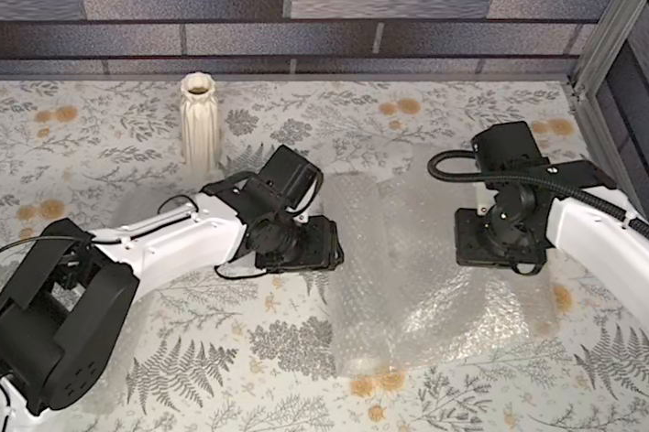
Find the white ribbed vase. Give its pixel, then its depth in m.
(199, 91), 0.980 m
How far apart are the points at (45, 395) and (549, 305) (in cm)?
70.6
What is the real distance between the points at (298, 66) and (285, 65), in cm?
2.5
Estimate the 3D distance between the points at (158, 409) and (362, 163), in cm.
50.9
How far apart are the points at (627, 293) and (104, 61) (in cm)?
94.9
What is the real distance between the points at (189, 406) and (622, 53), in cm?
95.4
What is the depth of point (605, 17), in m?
1.156
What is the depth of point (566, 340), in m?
0.922
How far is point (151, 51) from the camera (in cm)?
123.8
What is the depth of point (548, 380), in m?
0.885
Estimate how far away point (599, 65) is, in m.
1.225
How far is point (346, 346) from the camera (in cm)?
83.7
